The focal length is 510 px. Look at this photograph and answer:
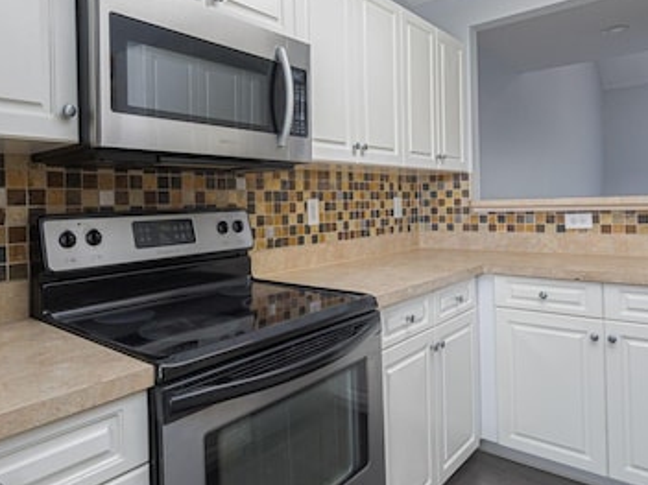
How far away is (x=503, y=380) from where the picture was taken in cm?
224

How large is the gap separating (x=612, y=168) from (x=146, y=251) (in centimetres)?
691

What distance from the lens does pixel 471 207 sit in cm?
282

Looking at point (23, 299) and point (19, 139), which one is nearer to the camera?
point (19, 139)

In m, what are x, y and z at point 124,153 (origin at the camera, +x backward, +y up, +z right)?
(-1.17, 0.21, -0.47)

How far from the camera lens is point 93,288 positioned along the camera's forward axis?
133cm

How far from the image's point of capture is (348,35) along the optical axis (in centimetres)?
188

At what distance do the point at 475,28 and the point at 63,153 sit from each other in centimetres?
235

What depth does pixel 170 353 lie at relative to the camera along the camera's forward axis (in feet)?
3.23

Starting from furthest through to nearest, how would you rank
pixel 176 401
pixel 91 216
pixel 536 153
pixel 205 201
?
pixel 536 153, pixel 205 201, pixel 91 216, pixel 176 401

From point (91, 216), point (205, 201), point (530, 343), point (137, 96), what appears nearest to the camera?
point (137, 96)

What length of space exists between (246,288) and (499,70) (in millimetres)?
3141

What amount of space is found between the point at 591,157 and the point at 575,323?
4926 millimetres

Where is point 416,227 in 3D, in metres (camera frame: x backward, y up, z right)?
(-3.03, 0.10, 0.54)

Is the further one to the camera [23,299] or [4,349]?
[23,299]

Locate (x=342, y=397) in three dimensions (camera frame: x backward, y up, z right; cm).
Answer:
(-139, -41, 5)

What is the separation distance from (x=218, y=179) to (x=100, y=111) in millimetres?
746

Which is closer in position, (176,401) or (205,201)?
(176,401)

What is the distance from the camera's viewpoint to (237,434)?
3.53 ft

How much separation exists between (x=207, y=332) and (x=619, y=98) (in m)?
7.26

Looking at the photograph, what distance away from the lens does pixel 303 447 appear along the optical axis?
126 cm

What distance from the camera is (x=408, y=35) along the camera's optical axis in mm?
2254

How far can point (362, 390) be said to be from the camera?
1.46 meters
